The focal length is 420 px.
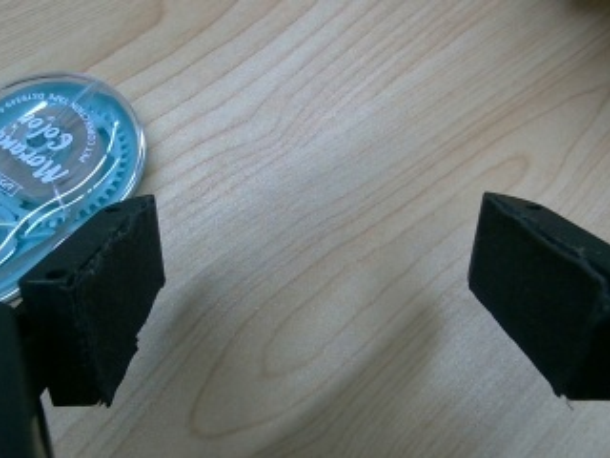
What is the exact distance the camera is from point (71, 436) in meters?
0.10

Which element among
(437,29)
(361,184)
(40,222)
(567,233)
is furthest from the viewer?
(437,29)

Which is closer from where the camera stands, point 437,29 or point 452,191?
point 452,191

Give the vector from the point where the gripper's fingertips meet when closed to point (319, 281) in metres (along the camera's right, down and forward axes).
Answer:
(-0.002, 0.012, 0.002)

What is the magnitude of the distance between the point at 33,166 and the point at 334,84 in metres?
0.09

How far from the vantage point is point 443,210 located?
0.12m

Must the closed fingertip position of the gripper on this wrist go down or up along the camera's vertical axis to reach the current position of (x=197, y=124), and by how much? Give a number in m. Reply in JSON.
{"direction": "up", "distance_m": 0.035}

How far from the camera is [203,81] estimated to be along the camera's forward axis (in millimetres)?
137

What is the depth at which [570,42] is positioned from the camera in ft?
0.51

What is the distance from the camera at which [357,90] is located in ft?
0.46

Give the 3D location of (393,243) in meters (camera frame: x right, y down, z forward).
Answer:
(0.025, 0.004, 0.119)

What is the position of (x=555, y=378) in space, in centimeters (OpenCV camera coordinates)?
(4.4, 2.6, 7.4)

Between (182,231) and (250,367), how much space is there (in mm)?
42

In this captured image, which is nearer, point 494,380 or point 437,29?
point 494,380

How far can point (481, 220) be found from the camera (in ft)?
0.31

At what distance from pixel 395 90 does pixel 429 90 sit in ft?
0.04

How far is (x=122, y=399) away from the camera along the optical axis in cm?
9.8

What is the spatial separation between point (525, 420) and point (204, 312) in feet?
0.28

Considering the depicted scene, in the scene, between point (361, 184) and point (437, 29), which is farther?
point (437, 29)

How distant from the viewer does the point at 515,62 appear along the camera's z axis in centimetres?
15.0

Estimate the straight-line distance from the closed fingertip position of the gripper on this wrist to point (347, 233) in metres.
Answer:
0.01

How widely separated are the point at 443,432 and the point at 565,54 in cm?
13.8

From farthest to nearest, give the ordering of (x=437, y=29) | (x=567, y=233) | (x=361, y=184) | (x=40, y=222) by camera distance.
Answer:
(x=437, y=29), (x=361, y=184), (x=40, y=222), (x=567, y=233)

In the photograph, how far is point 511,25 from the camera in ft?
0.51

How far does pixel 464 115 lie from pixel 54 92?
12.6 cm

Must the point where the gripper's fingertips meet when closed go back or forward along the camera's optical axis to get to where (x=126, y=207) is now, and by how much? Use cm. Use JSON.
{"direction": "back", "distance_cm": 2.6}

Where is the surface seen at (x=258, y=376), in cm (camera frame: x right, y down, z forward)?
(-1.2, 3.7, 10.3)
